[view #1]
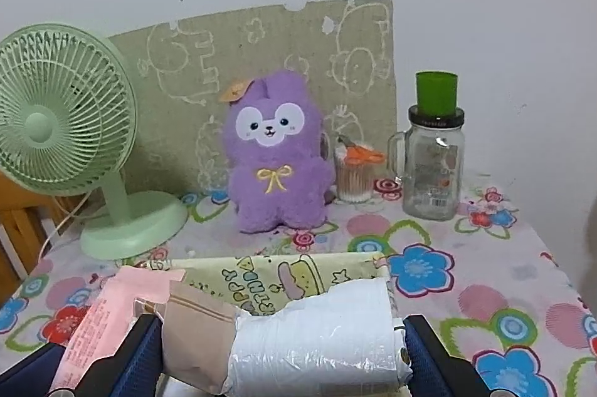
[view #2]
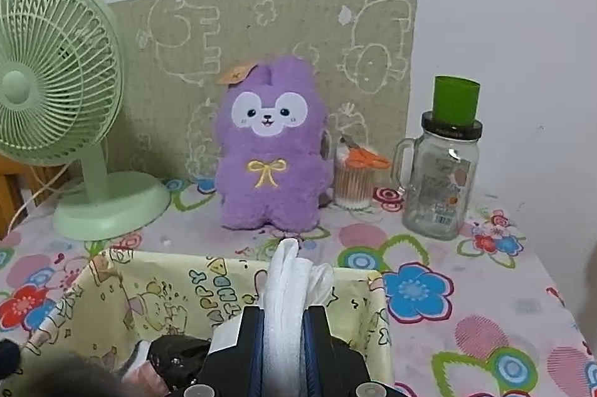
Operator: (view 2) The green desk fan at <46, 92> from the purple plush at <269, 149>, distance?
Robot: Around 251 millimeters.
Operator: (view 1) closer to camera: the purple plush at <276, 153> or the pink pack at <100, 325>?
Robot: The pink pack.
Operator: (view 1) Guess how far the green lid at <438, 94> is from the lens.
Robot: Around 409 millimeters.
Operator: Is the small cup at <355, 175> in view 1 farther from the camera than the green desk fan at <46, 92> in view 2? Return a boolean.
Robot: True
